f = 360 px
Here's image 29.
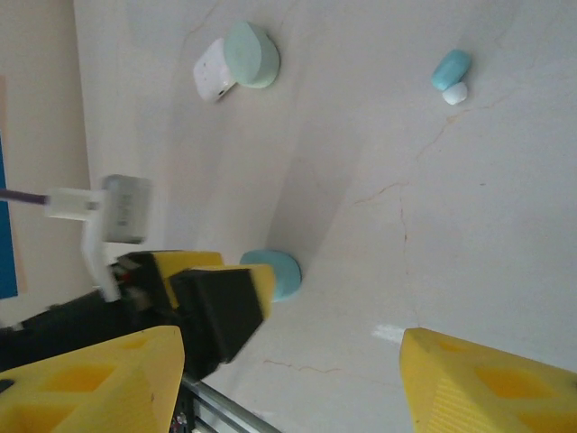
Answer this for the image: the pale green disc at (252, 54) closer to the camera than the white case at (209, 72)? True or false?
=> True.
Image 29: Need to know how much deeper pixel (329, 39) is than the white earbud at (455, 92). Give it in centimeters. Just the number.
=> 6.6
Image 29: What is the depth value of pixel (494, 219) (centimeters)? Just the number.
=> 19.0
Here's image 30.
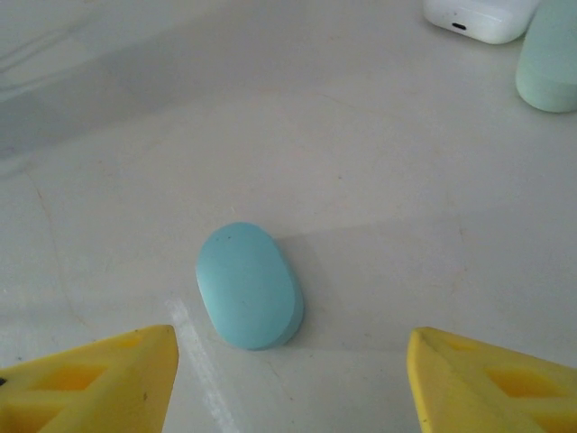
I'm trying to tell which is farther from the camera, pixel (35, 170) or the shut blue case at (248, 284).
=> pixel (35, 170)
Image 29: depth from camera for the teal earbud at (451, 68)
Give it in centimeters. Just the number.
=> 18.7
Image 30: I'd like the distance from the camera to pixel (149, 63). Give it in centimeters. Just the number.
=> 27.3
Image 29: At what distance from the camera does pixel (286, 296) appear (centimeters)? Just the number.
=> 30.2
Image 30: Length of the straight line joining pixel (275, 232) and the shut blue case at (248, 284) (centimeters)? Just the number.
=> 4.2
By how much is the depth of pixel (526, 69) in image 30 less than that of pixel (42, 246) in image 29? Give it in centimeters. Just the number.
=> 52.7
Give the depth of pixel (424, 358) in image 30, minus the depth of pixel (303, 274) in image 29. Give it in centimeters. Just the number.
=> -21.5
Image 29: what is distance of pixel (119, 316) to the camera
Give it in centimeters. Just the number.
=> 21.4
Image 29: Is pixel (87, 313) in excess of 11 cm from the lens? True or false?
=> True.
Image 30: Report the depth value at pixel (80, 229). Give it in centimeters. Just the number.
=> 22.7
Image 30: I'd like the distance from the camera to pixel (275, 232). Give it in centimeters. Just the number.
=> 18.8
